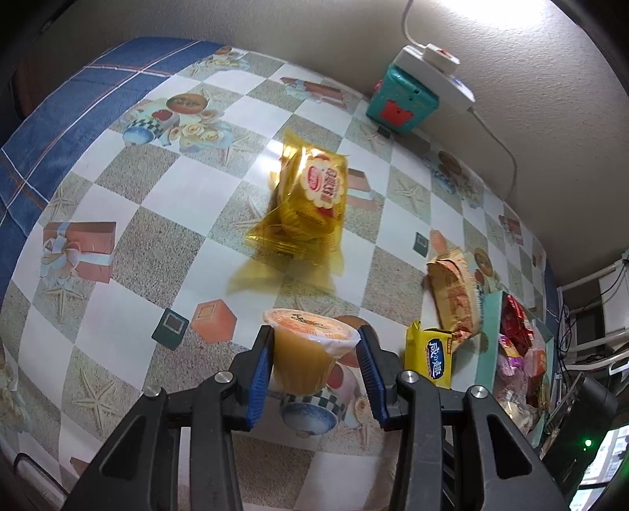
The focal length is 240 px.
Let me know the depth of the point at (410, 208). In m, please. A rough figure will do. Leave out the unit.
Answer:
0.25
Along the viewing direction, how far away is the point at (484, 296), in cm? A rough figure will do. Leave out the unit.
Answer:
26
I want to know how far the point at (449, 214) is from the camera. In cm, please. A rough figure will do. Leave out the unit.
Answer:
28
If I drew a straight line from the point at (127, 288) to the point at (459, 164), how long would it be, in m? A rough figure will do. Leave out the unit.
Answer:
0.48
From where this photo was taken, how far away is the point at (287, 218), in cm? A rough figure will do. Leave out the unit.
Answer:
16
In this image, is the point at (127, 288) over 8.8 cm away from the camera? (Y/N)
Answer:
Y.
